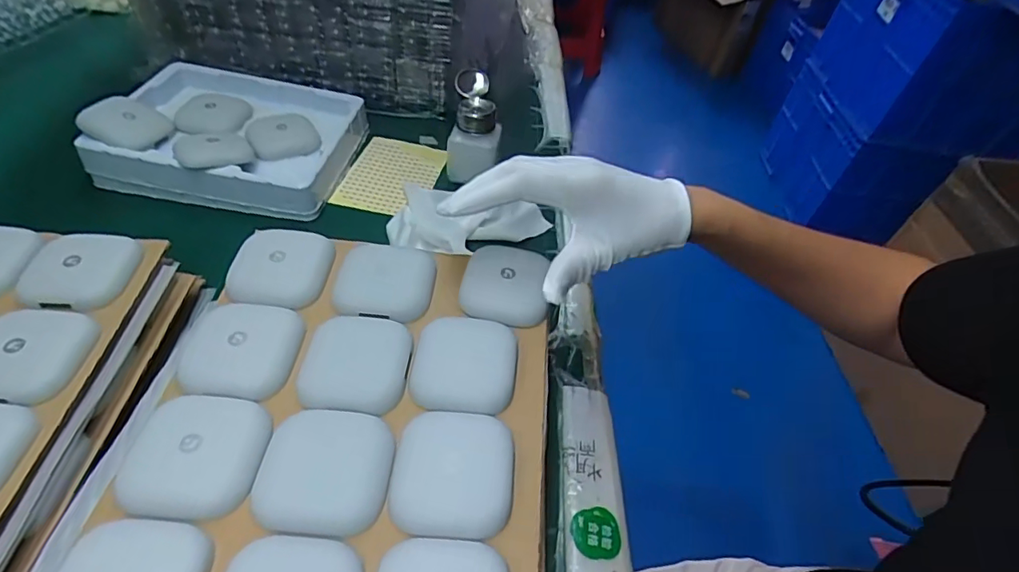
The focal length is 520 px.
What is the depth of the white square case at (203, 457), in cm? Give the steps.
Edge pixels: (125, 456), (263, 456)
True size ≈ 7.2 cm
Size in pixels = 263 − 125 = 138 px
Depth = focal length × true size / size in pixels = 520 × 7.2 / 138 = 27.1 cm
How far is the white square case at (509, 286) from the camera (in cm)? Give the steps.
Edge pixels: (458, 301), (546, 301)
True size ≈ 6.2 cm
Size in pixels = 546 − 458 = 88 px
Depth = focal length × true size / size in pixels = 520 × 6.2 / 88 = 36.6 cm
